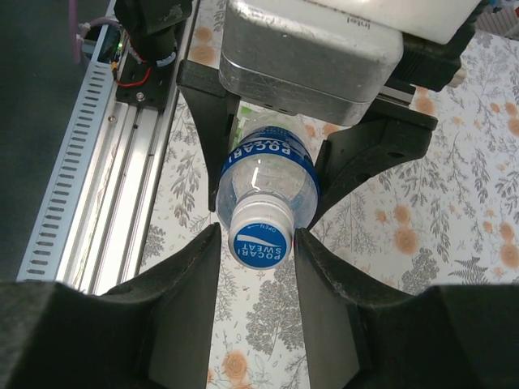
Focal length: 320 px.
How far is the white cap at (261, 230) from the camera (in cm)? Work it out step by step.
Actual size ~ 3.5 cm
Edge pixels: (255, 268), (267, 194)
Apparent size = sqrt((267 - 255)**2 + (268 - 194)**2) = 75 px
Depth = focal length * actual size / apparent size = 320 * 3.5 / 75 = 14.9 cm
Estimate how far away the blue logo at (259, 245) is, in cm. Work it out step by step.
Actual size ~ 2.4 cm
Edge pixels: (233, 245), (286, 245)
Apparent size = 286 - 233 = 53 px
Depth = focal length * actual size / apparent size = 320 * 2.4 / 53 = 14.5 cm
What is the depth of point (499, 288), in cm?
3.5
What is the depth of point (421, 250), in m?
0.49
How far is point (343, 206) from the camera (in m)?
0.49
